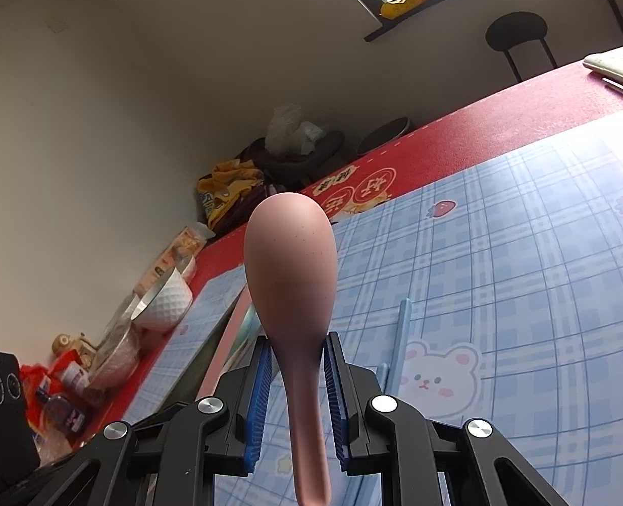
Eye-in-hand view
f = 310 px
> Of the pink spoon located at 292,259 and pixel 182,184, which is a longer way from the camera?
Pixel 182,184
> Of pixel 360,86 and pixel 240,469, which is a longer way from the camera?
Pixel 360,86
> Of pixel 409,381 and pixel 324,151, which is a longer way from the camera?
Pixel 324,151
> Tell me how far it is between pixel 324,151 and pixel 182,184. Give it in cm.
55.3 centimeters
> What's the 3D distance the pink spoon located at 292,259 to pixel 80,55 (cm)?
149.3 centimeters
